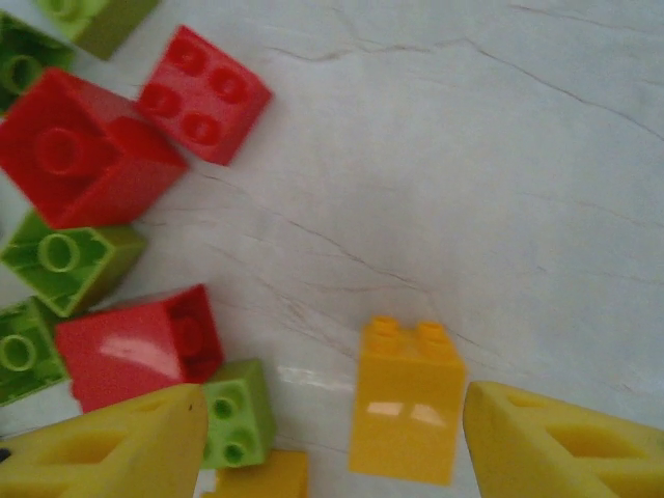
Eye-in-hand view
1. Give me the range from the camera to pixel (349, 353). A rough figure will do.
Approx. 6 in.
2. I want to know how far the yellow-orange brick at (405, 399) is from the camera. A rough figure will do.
Approx. 5 in.
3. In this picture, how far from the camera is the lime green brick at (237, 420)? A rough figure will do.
Approx. 6 in.
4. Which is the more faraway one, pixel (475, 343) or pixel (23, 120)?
Pixel (475, 343).
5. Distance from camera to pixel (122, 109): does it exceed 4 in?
Yes.
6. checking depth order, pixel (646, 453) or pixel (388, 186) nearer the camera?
Pixel (646, 453).
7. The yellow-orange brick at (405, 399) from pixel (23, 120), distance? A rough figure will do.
Approx. 5 in.
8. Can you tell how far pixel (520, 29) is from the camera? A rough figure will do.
Approx. 5 in.
